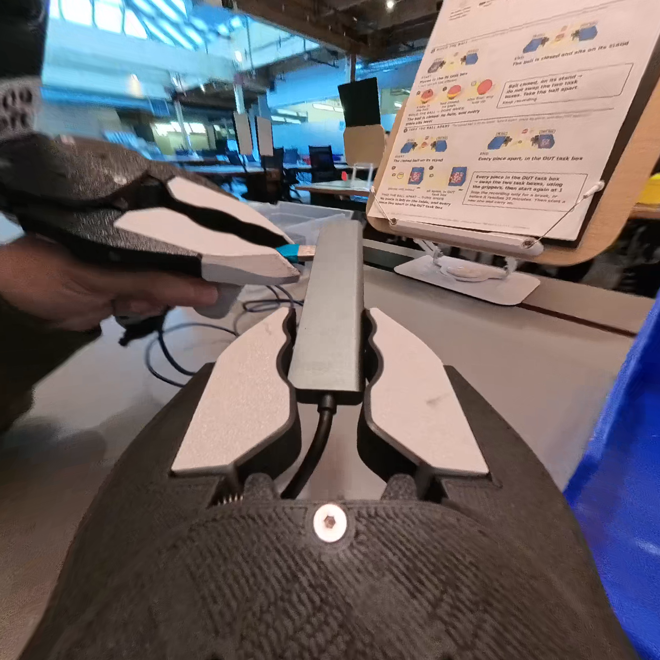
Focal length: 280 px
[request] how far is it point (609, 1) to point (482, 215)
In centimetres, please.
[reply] approx. 26.5 cm
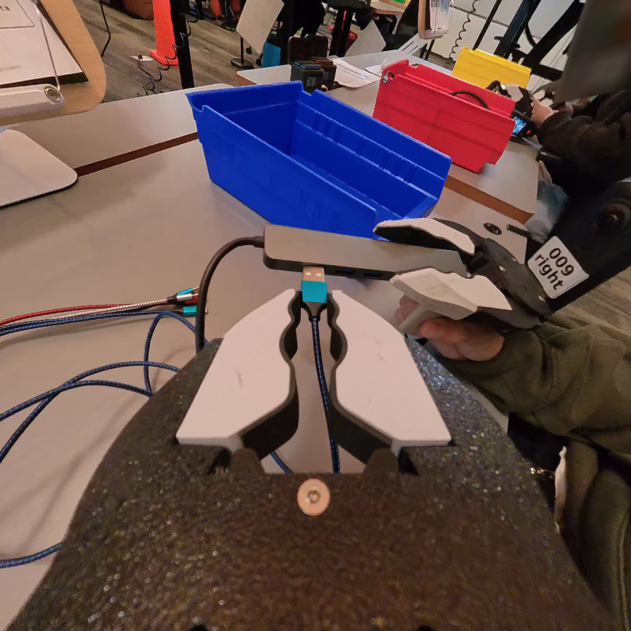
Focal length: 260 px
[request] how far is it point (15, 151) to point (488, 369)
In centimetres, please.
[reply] approx. 61.5 cm
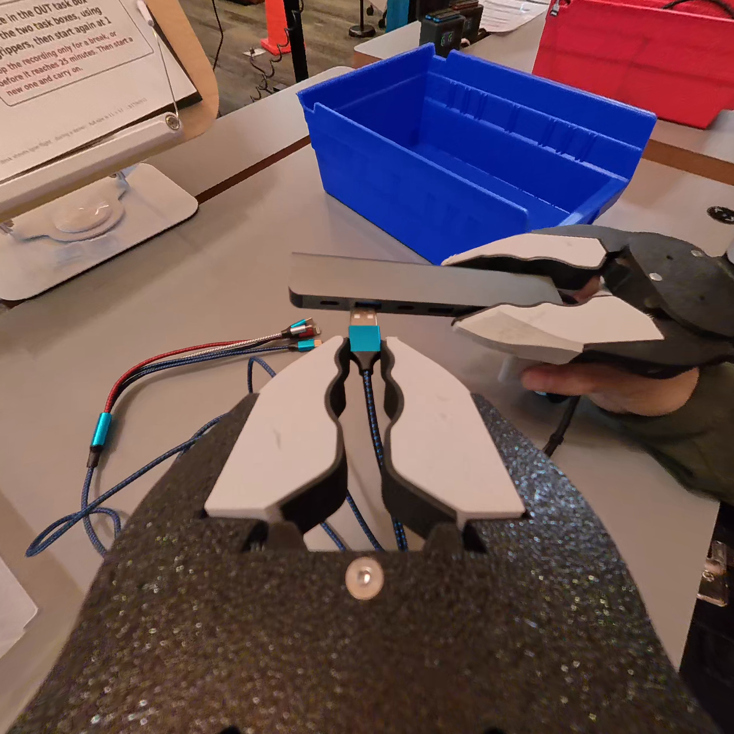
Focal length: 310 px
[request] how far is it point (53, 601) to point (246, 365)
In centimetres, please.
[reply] approx. 19.0 cm
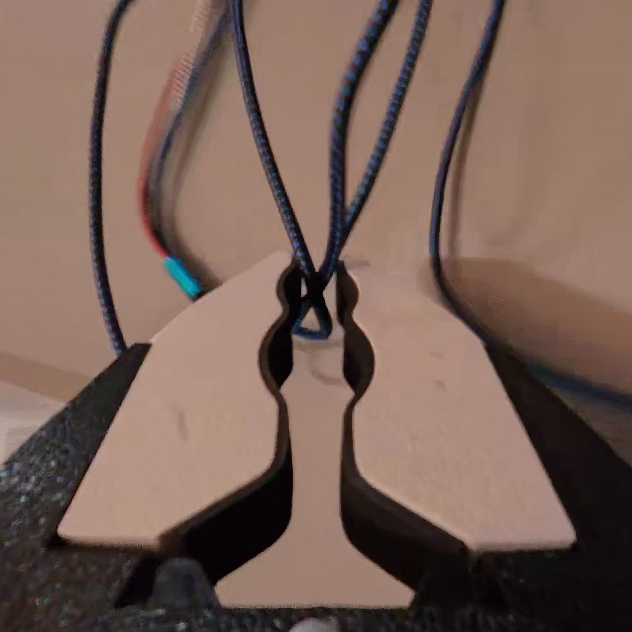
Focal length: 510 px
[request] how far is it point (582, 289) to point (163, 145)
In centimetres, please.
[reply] approx. 20.4 cm
